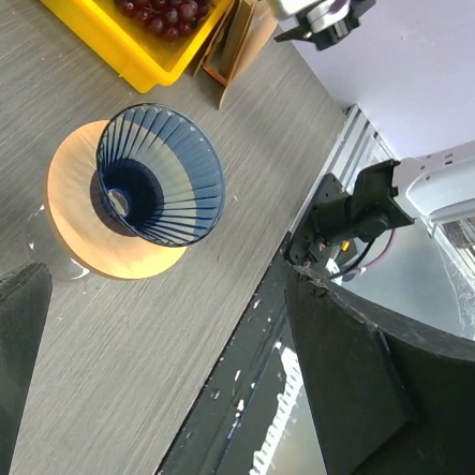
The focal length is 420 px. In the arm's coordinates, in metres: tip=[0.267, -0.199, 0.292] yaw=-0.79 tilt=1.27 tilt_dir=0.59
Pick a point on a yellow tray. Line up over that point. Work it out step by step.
Yellow tray: at (147, 61)
Where the gripper would land: (4, 330)
Offset right in the image: about 0.100 m
Offset up in the image: about 0.285 m
Image right, in the arm's axes = (cos(yaw), sin(yaw)) = (cos(-0.79), sin(-0.79)) = (0.704, -0.710)
Image up, in the arm's axes = (-sin(yaw), cos(yaw)) = (0.710, 0.704)
Move = offset right * image right + offset up * image up = 0.100 * (0.704, -0.710) + 0.285 * (0.710, 0.704) = (0.273, 0.130) m
Goal = tip + move = (0.267, -0.199) + (0.273, 0.130) = (0.540, -0.069) m
Length of the move = sqrt(0.273^2 + 0.130^2) = 0.302 m
Lined up before moving (within 0.02 m)? 0.302 >= 0.02, so no
